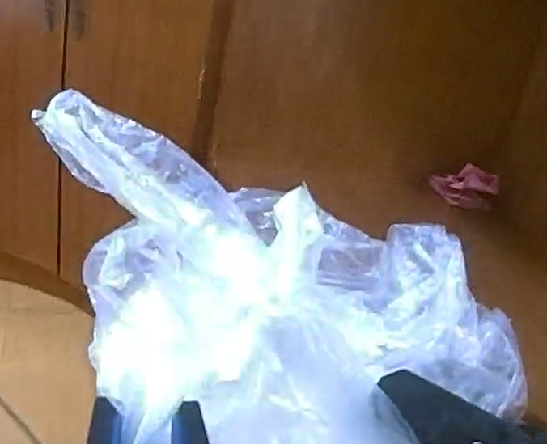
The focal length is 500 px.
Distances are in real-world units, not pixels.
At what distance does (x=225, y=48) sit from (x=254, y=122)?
0.255 feet

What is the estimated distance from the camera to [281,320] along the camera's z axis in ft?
0.466

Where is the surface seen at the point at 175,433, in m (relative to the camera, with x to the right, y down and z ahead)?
(-0.020, 0.047, 0.100)

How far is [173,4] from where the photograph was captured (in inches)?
18.04

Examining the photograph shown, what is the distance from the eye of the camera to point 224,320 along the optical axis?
5.39 inches

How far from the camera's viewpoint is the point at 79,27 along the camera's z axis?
1.876 feet

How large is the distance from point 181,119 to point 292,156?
0.384 feet

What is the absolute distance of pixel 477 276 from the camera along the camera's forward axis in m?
0.422

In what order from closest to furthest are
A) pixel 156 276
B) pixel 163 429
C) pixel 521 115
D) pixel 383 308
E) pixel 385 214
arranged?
1. pixel 163 429
2. pixel 156 276
3. pixel 383 308
4. pixel 385 214
5. pixel 521 115

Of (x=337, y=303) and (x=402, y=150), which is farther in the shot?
(x=402, y=150)

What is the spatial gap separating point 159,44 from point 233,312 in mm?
432

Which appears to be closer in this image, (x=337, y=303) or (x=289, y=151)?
(x=337, y=303)

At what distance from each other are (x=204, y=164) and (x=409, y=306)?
0.343 m

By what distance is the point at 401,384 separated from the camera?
0.459ft

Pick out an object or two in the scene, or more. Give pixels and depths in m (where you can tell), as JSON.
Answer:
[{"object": "crumpled clear plastic bag", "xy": [281, 315]}, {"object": "crumpled pink scrap", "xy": [464, 186], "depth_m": 0.533}]

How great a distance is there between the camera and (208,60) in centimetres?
42.9

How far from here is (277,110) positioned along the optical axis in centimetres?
46.9

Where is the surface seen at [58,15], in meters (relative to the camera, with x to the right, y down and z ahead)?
(-0.265, -0.283, 0.569)
